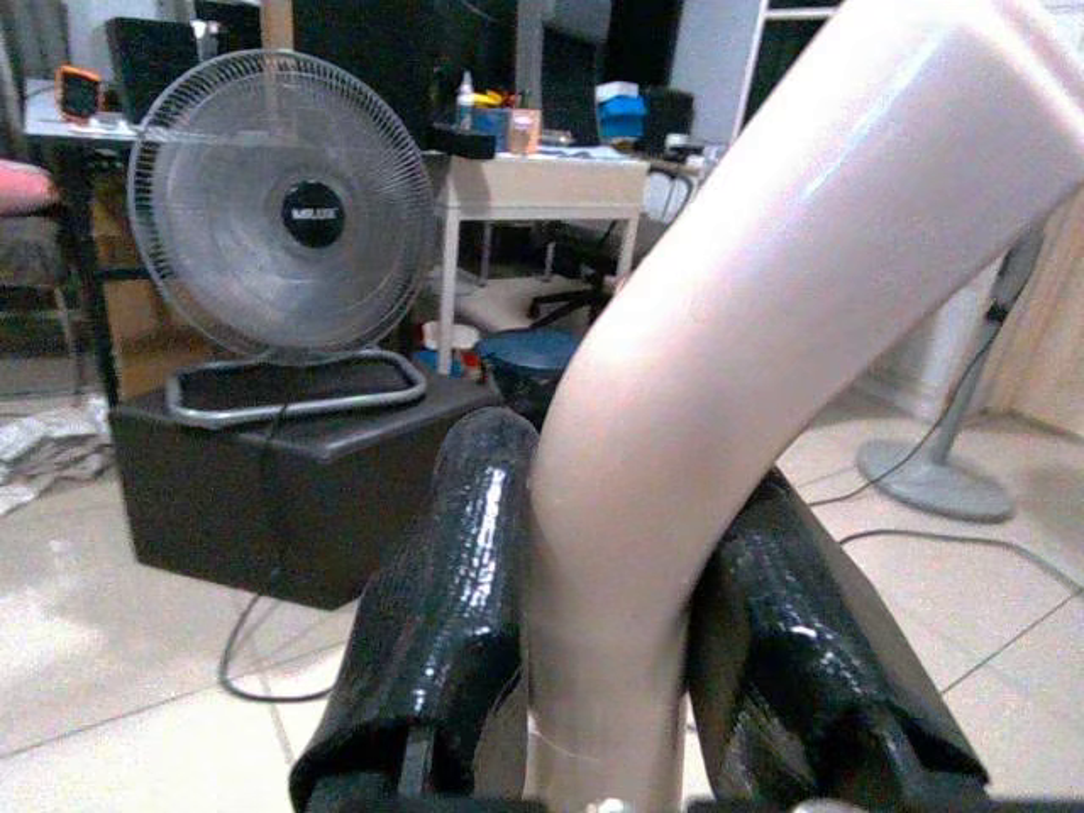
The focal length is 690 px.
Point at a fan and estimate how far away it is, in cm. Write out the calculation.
Location: (278, 214)
Edge pixels: (260, 51), (307, 412)
Span in the image = √((307 - 260)² + (412 - 51)²) = 364 px
True span ≈ 48.1 cm
Distance from the camera = focal length · true span / span in the image = 690 · 48.1 / 364 = 91.2 cm
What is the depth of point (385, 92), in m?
1.142
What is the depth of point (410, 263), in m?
1.066
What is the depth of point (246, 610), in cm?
101.9
